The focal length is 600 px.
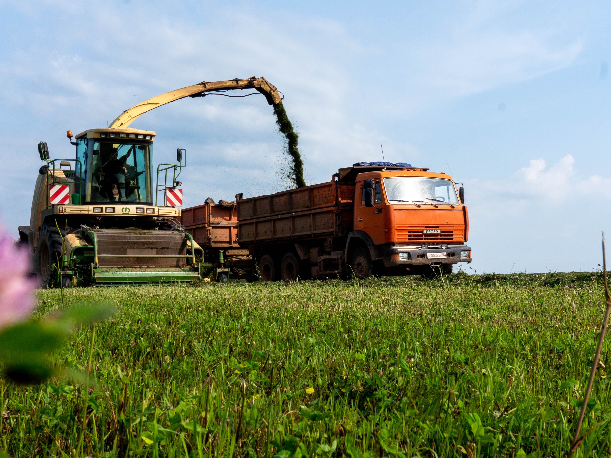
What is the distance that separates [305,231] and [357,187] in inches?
101

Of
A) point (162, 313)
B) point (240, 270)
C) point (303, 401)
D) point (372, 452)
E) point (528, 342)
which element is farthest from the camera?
point (240, 270)

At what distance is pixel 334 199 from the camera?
54.4 ft

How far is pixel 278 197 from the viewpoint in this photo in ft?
63.0

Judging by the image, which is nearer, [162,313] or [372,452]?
[372,452]

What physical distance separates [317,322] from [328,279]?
1013 centimetres

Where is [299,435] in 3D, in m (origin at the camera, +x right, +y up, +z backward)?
(-0.02, -0.76, -2.20)

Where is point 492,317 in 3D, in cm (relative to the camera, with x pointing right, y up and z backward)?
(174, -82, -551)

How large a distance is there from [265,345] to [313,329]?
3.03 ft

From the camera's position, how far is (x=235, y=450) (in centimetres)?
212

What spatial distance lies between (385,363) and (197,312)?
3.10 metres

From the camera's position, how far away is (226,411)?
2.34 metres

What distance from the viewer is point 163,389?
2904 mm

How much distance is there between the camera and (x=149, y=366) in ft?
11.4

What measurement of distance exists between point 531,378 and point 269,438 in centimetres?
165

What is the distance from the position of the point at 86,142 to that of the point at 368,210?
7.32 m

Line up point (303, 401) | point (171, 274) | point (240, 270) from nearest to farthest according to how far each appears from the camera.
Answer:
point (303, 401) < point (171, 274) < point (240, 270)

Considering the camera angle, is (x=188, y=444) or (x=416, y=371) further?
(x=416, y=371)

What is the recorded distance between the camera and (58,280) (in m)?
14.7

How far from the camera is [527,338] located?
433cm

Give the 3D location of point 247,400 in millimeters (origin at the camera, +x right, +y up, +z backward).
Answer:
(-253, -749, -2604)

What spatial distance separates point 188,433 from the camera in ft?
7.35

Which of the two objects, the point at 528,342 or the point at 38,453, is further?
the point at 528,342
